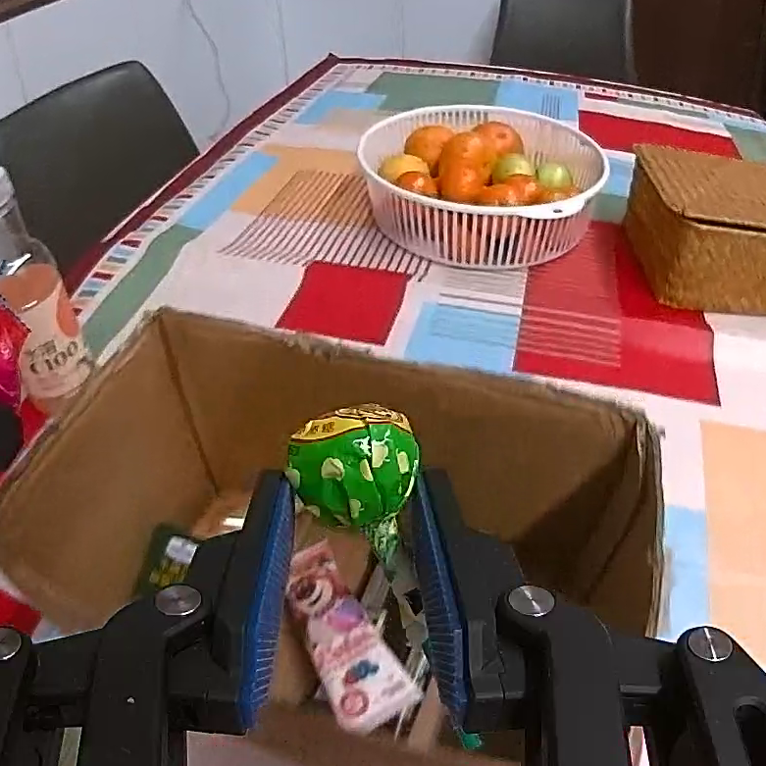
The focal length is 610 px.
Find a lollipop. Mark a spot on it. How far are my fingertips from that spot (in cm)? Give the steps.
Where the fingertips would meet: at (357, 490), depth ≈ 12.9 cm
Lollipop: at (351, 467), depth ≈ 10.6 cm
Forward = object depth - fingertip depth = 10.6 - 12.9 = -2.3 cm
Right of the fingertips ≈ -0.1 cm
Down from the fingertips ≈ -1.1 cm
Straight-line distance = √(forward² + right² + down²) = √((-2.3)² + (-0.1)² + (-1.1)²) = 2.6 cm
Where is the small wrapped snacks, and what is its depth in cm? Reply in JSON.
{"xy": [351, 640], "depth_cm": 25.8}
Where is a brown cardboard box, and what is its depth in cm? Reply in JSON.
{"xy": [551, 493], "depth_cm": 25.8}
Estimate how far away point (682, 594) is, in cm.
29.1
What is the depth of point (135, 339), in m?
0.269
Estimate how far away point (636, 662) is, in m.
0.066
